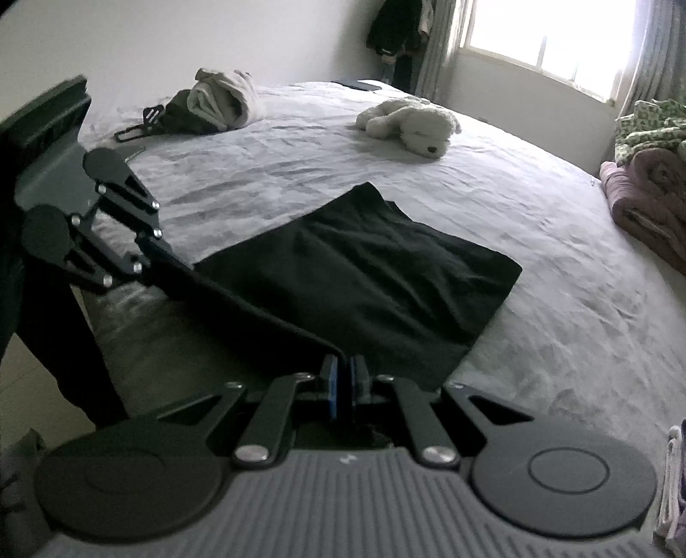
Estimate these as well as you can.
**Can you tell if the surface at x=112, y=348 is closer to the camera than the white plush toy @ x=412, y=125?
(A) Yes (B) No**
A

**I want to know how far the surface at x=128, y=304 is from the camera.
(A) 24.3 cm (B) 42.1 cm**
A

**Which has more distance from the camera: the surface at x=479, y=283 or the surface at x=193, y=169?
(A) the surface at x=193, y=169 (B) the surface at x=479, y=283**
A

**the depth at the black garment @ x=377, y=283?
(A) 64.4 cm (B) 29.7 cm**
B

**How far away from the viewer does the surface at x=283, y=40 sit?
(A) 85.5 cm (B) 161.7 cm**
B

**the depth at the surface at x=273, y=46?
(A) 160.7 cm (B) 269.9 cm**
A

